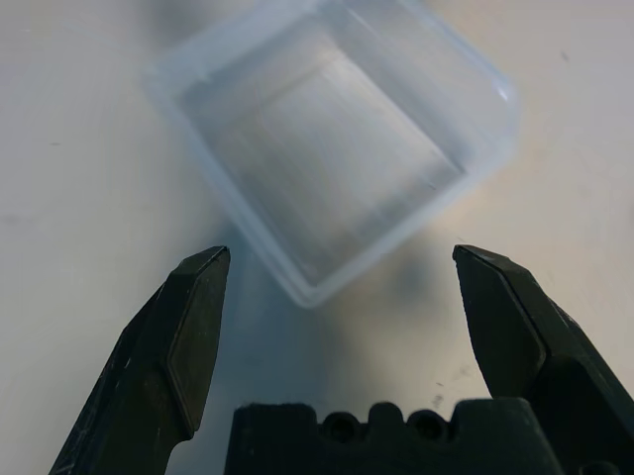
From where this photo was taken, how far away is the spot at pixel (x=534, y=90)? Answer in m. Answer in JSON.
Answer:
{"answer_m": 0.165}
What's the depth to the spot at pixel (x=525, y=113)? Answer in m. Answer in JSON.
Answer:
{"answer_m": 0.161}
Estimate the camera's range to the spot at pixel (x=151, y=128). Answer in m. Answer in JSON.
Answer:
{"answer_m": 0.177}
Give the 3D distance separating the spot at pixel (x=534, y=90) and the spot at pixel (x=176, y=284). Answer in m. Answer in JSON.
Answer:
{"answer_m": 0.163}
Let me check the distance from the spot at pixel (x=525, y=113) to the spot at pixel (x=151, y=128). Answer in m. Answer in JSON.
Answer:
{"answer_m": 0.163}
